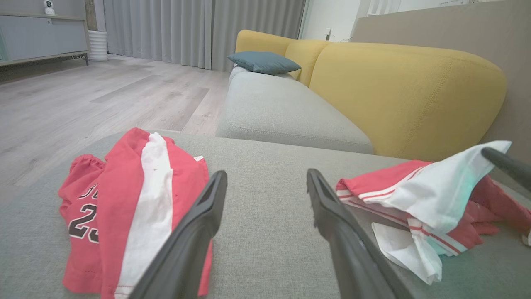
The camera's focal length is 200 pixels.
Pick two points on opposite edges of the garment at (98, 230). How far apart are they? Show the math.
Physical span ≈ 21.0 cm
Endpoints: (63, 282), (164, 137)
Apparent span = √((164 − 63)² + (282 − 137)²) = 177 px
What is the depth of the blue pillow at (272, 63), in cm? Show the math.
Physical span ≈ 64.2 cm
Endpoints: (227, 56), (300, 68)
Apparent span = √((300 − 227)² + (68 − 56)²) = 74 px
Distance = focal length × physical span ÷ apparent span = 200 × 64.2 ÷ 74 = 173.5 cm
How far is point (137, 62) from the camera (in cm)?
292.5
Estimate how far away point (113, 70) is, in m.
2.281
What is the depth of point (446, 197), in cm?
20.2
